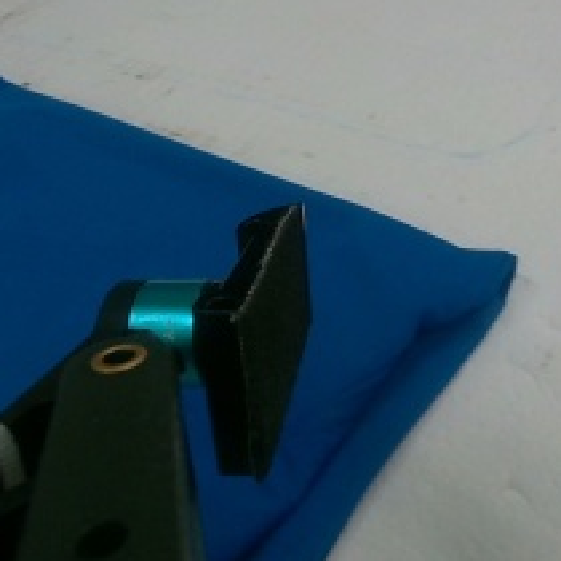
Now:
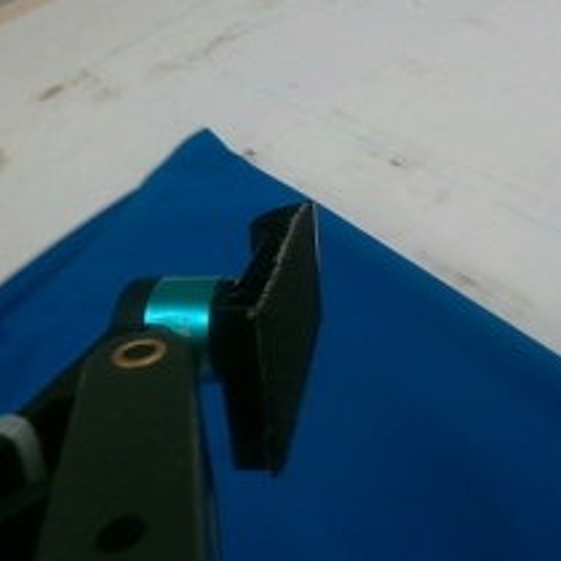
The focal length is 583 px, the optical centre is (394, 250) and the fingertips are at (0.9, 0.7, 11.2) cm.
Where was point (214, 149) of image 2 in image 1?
out of view
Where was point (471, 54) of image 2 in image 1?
[212, 6]
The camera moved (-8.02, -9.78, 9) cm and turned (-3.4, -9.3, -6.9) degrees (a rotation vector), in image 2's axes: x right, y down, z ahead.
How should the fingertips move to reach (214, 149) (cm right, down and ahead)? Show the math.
Same point in image 1: out of view, so can't triangulate
Depth ≈ 27.6 cm
Right of the camera = (x - centre x) × depth / focal length = (214 - 394) × 27.6 / 583 = -8.5 cm
Down from the camera = (y - centre y) × depth / focal length = (149 - 250) × 27.6 / 583 = -4.8 cm
Offset = (right, down, depth) - fingertips = (-8.5, -4.8, 27.6) - (0.9, 0.7, 11.2) = (-9.4, -5.5, 16.4) cm
Between the fingers? no
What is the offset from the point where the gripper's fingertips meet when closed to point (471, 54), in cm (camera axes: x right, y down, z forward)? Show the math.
Same point in image 1: (212, 6)
Lens distortion: small
Corrected for the turn = (212, 6) rotated by (3.4, 9.3, 6.9) degrees = (340, -41)
Shift in x = 340 - 471 = -131 px
Pixels from centre = 340 - 394 = -54 px
Depth = (focal length × move right - pixels from centre × move ahead) / shift = (583 × (-8.02) - (-54) × 9) / (-131) = (-4675.66 - (-486)) / (-131) = -4189.66 / (-131) = 32.0 cm
Right of the camera = (x - centre x) × depth / focal length = (471 - 394) × 32.0 / 583 = 4.2 cm
Down from the camera = (y - centre y) × depth / focal length = (54 - 250) × 32.0 / 583 = -10.8 cm
Offset = (right, down, depth) - fingertips = (4.2, -10.8, 32.0) - (0.9, 0.7, 11.2) = (3.3, -11.5, 20.8) cm
Between the fingers? no
